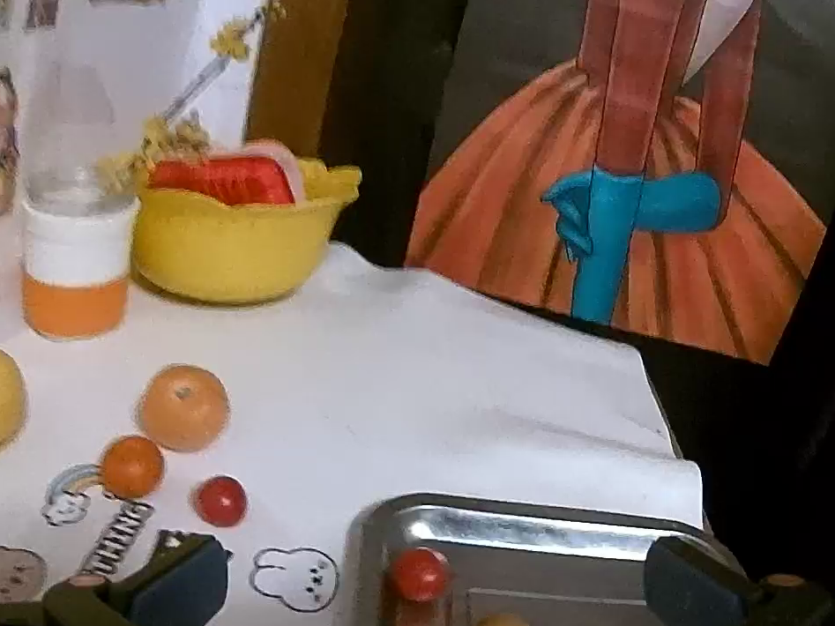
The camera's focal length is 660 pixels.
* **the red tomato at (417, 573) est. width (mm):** 27
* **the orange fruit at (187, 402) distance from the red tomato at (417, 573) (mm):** 148
